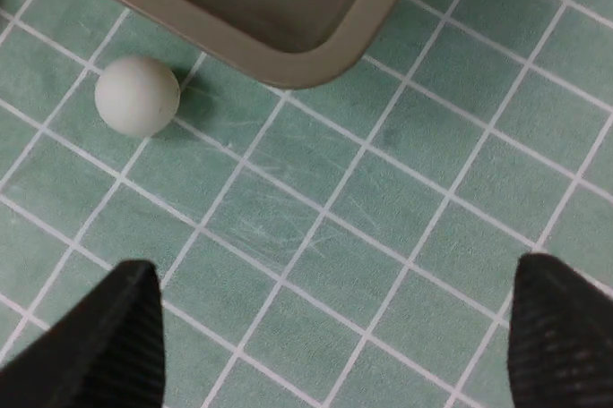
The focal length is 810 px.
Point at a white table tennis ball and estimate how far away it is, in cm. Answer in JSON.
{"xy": [136, 89], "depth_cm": 37.8}
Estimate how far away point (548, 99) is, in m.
0.40
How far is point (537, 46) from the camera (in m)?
0.41
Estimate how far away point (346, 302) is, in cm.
38.7
